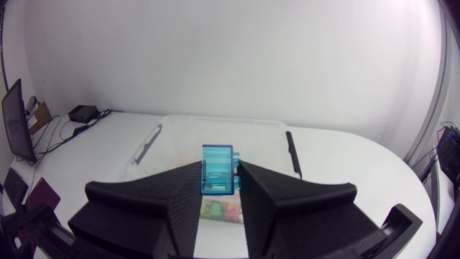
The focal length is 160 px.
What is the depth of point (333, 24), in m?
0.387
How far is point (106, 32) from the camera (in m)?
0.535
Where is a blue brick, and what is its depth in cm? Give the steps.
Location: (217, 159)
Edge pixels: (219, 144), (219, 195)
Span in pixels = 195 - 144 = 51 px
Actual span: about 3.2 cm
Depth = focal length * actual span / span in pixels = 160 * 3.2 / 51 = 10.0 cm
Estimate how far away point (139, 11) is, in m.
0.477
